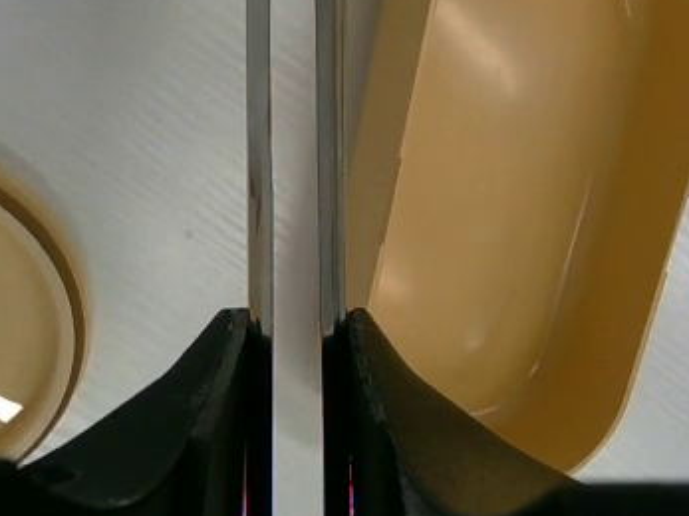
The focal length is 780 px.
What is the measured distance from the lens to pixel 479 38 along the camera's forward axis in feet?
0.82

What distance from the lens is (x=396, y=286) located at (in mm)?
267

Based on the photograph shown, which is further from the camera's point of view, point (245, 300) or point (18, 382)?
point (245, 300)

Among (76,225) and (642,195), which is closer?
(76,225)

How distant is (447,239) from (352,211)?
4.6 centimetres

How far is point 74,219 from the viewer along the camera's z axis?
0.23 m

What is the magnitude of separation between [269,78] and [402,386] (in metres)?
0.15

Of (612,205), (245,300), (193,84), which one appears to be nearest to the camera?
(193,84)

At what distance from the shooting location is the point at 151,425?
0.09 meters

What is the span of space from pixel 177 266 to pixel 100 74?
0.06 m

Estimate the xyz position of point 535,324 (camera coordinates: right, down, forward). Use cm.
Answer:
(6.9, 2.4, 29.1)

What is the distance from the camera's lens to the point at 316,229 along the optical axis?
0.832 ft

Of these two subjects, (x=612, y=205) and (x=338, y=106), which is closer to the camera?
(x=338, y=106)

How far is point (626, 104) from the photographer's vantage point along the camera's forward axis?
269 mm

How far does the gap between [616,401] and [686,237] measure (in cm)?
8.0

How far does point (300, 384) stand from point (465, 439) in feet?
0.62

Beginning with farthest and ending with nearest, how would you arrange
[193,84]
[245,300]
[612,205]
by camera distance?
[612,205]
[245,300]
[193,84]

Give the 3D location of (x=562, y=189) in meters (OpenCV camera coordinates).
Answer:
(0.076, -0.024, 0.277)

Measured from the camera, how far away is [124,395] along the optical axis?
252 millimetres

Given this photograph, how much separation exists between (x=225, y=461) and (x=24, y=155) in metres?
0.17

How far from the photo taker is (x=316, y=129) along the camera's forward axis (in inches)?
9.48

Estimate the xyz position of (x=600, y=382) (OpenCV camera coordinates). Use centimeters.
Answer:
(8.8, 4.2, 27.5)

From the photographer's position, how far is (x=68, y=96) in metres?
0.22
